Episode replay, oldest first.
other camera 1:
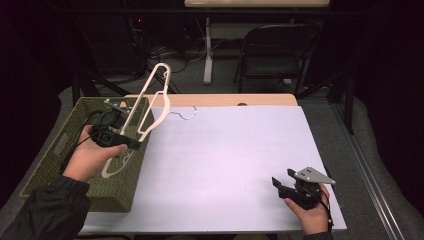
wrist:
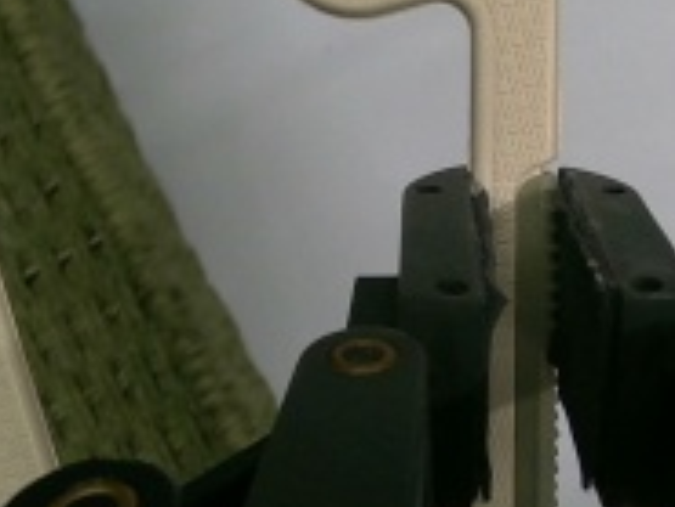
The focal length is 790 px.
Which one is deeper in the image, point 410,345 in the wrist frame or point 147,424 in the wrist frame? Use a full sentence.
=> Comparing point 410,345 in the wrist frame and point 147,424 in the wrist frame, the more distant object is point 147,424 in the wrist frame.
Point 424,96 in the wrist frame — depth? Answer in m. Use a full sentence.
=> In camera coordinates, point 424,96 in the wrist frame has a depth of 0.289 m.
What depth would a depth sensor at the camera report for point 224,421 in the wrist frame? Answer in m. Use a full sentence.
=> The distance from the camera to point 224,421 in the wrist frame is 0.276 m.
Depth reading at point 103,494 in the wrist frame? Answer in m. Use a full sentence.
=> Seen from the camera, point 103,494 in the wrist frame lies at a depth of 0.065 m.
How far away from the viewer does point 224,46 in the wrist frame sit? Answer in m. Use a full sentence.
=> The photo places point 224,46 in the wrist frame at a depth of 0.289 m.
